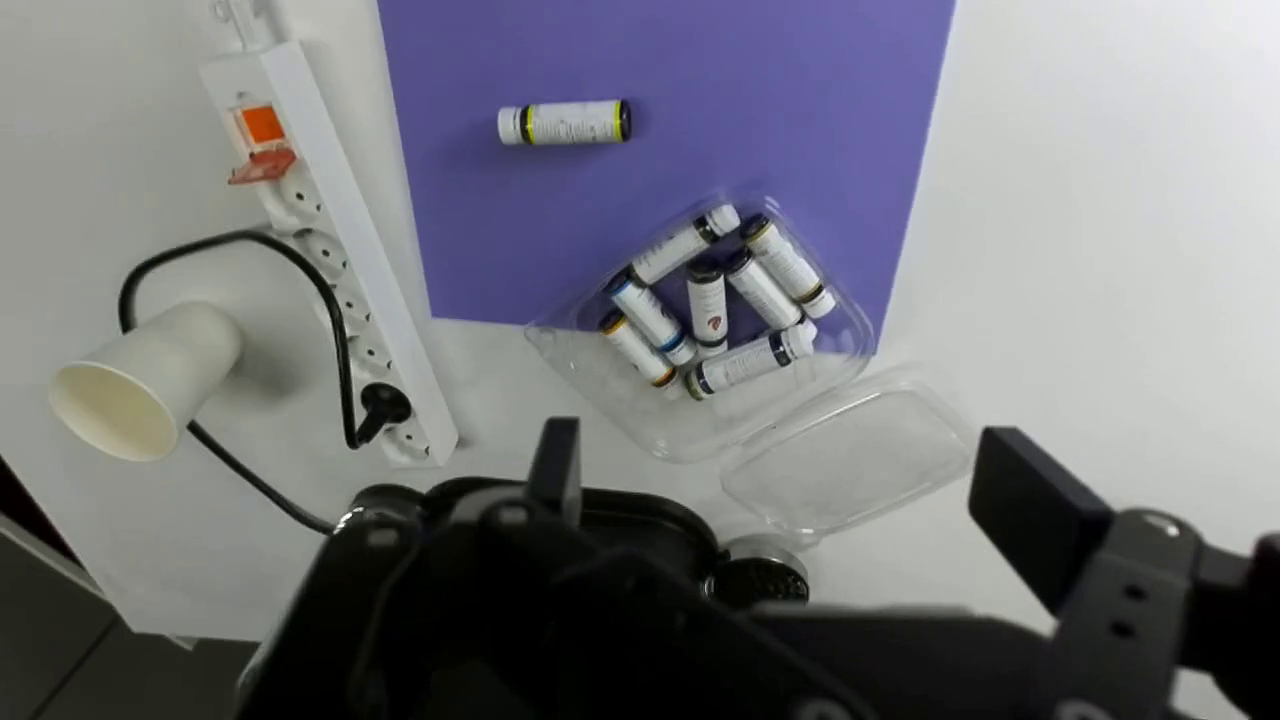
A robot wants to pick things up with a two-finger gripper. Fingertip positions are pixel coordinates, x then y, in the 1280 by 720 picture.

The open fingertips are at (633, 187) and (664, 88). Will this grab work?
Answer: No

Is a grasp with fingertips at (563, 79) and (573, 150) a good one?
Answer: Yes

